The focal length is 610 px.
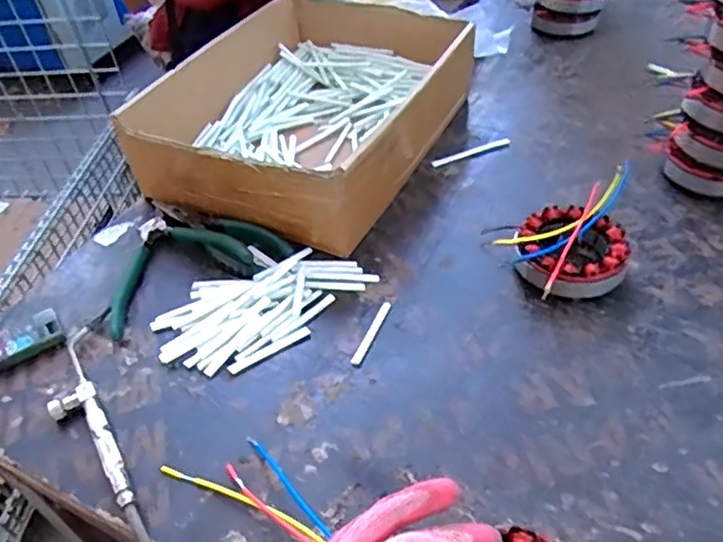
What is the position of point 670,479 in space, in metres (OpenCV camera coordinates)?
(0.188, 0.127, 0.377)

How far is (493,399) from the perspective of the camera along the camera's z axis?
16.56 inches

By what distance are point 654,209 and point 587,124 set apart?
149mm

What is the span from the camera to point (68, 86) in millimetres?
1210

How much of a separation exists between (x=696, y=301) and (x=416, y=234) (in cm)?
22.9

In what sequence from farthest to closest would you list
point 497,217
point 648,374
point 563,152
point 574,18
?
point 574,18 > point 563,152 > point 497,217 > point 648,374

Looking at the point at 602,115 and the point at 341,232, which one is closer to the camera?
the point at 341,232

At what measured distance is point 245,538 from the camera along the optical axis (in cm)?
36.5

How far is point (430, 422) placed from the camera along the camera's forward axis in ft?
1.351

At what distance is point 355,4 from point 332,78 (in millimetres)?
97

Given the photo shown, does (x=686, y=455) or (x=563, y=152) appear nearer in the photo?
(x=686, y=455)

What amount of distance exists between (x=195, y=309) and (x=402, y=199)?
219 millimetres

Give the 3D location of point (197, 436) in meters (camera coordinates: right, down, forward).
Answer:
(-0.110, 0.112, 0.414)

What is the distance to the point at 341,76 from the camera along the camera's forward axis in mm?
713

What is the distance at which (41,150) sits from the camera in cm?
132.3

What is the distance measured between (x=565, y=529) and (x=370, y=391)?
0.495 ft

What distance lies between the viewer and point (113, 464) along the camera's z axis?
391 millimetres

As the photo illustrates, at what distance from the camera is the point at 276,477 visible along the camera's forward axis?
0.393m

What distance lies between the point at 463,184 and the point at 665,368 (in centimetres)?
25.4

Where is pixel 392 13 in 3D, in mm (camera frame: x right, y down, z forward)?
(36, -303, 721)

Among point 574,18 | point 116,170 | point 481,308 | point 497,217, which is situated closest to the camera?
point 481,308

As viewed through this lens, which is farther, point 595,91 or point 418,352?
point 595,91

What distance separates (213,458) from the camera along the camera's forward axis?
401 millimetres
